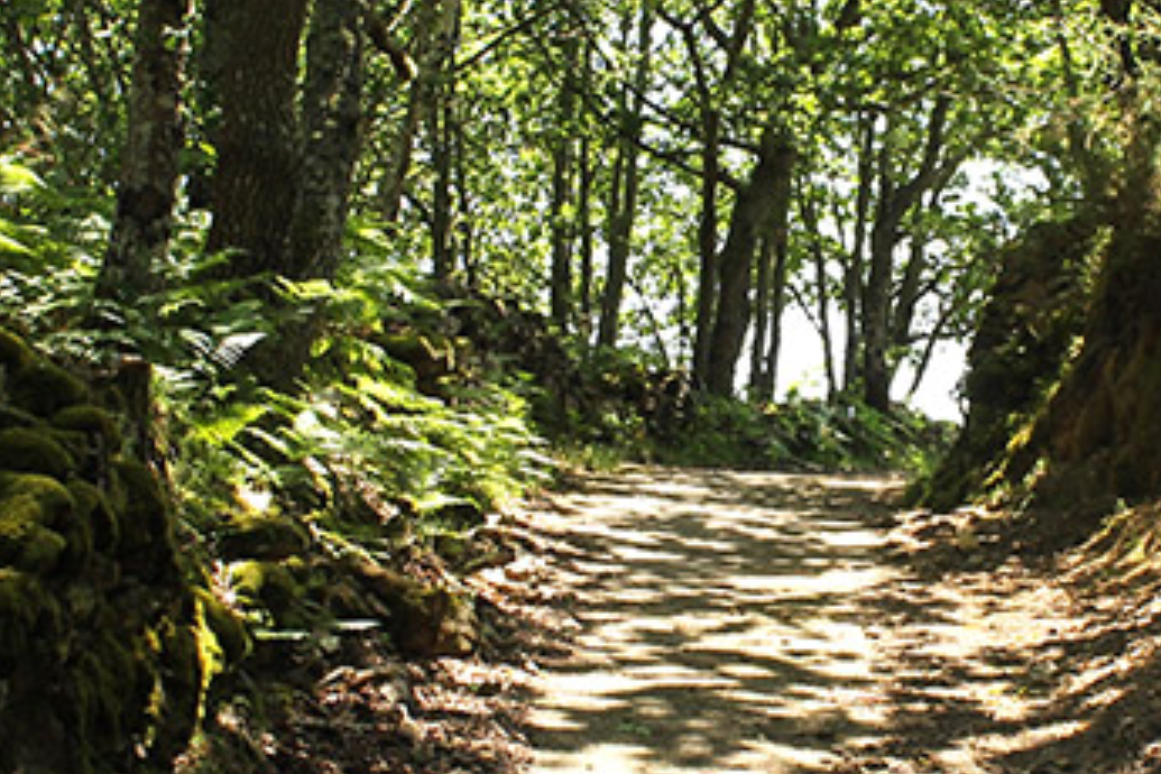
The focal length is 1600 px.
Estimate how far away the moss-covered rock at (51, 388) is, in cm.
601.6
